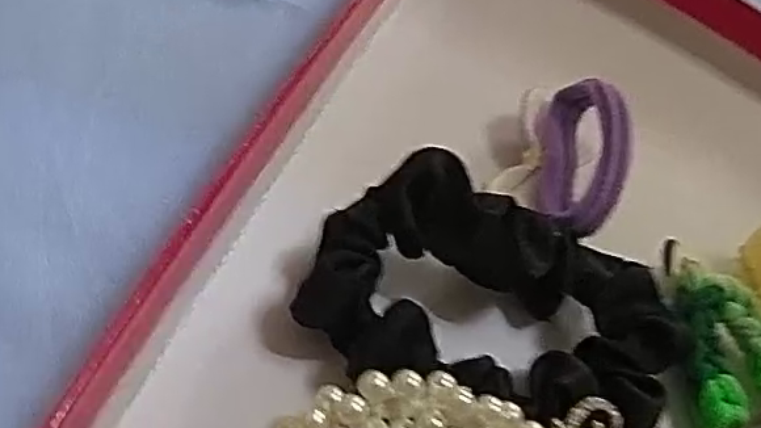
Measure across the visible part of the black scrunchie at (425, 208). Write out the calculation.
Actual span ≈ 8.2 cm
Opposite edges: (322, 232), (660, 375)
Span in the image = sqrt((660 - 322)^2 + (375 - 232)^2) = 367 px
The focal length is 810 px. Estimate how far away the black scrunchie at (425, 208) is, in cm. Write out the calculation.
Depth = focal length * actual span / span in the image = 810 * 8.2 / 367 = 18.1 cm
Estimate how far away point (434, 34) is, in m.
0.23
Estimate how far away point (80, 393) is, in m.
0.13
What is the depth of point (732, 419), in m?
0.18
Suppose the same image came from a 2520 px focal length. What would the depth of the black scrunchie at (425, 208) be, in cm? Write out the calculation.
Depth = focal length * actual span / span in the image = 2520 * 8.2 / 367 = 56.3 cm
